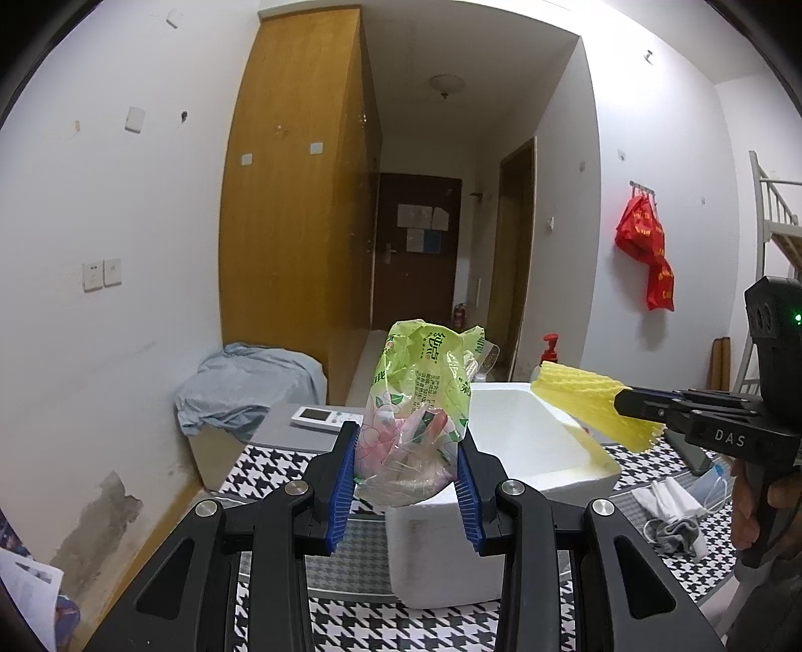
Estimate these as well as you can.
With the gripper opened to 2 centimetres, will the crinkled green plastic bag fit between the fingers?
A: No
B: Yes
A
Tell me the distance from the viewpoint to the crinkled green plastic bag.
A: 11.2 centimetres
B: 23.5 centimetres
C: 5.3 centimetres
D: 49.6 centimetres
A
